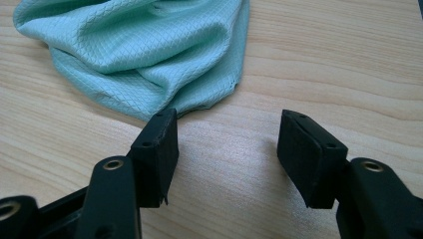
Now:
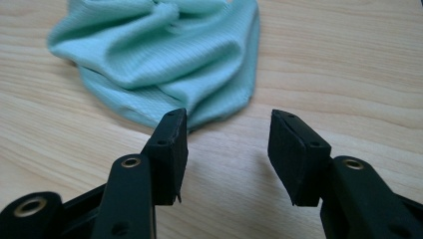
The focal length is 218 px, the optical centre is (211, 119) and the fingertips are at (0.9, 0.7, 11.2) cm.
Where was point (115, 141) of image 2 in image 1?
[89, 130]
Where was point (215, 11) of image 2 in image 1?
out of view
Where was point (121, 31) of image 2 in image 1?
[96, 8]
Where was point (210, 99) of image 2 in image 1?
[192, 85]
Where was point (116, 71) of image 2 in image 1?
[90, 53]
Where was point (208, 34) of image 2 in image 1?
[192, 15]
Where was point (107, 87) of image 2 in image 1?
[81, 70]
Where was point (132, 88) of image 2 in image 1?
[108, 72]
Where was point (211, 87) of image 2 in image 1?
[195, 72]
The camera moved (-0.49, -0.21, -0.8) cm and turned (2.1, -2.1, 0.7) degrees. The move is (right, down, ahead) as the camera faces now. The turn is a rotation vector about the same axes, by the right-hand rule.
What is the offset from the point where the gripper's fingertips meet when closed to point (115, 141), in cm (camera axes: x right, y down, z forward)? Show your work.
In image 1: (89, 130)
Lens distortion: small
With the camera's turn undone = (89, 130) rotated by (-2.1, 2.1, -0.7) degrees = (99, 139)
Shift in x = 99 - 115 = -16 px
Pixels from centre = 99 - 211 = -112 px
Depth = (focal length * move right - pixels from centre * move ahead) / shift = (218 * (-0.49) - (-112) * (-0.8)) / (-16) = (-106.82 - 89.6) / (-16) = -196.42 / (-16) = 12.3 cm
Right of the camera = (x - centre x) * depth / focal length = (115 - 211) * 12.3 / 218 = -5.4 cm
Down from the camera = (y - centre y) * depth / focal length = (141 - 119) * 12.3 / 218 = 1.2 cm
From the fingertips = (right, down, depth) - fingertips = (-5.4, 1.2, 12.3) - (0.9, 0.7, 11.2) = (-6.3, 0.5, 1.1) cm
Would closing now pinch that exact spot? no
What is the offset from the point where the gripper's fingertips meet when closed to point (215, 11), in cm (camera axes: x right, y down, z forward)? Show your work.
In image 1: out of view, so can't triangulate
Estimated depth: about 17.1 cm
Right of the camera: about 0.4 cm
Down from the camera: about -8.6 cm
From the fingertips = (right, down, depth) - fingertips = (0.4, -8.6, 17.1) - (0.9, 0.7, 11.2) = (-0.5, -9.3, 5.9) cm
Would closing now pinch that exact spot? no
